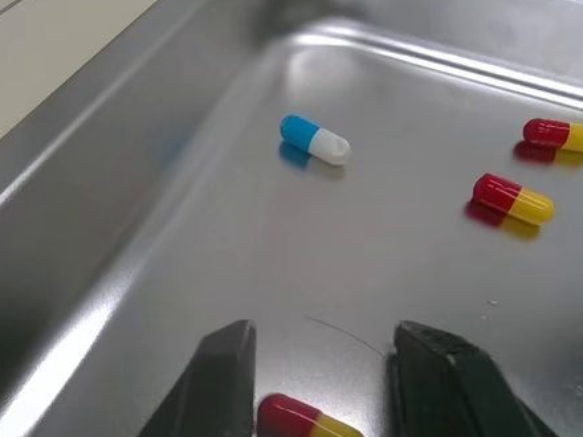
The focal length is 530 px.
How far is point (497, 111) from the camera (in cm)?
15.6
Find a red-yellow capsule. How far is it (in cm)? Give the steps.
Pixel: (498, 194)
Endpoints: (475, 184), (553, 215)
Size in the image = sqrt((553 - 475)^2 + (215 - 184)^2) = 84 px
Real size: about 1.9 cm
Distance = focal length * real size / size in the image = 530 * 1.9 / 84 = 12.0 cm
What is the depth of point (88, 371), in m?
0.096
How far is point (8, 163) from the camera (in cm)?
9.4
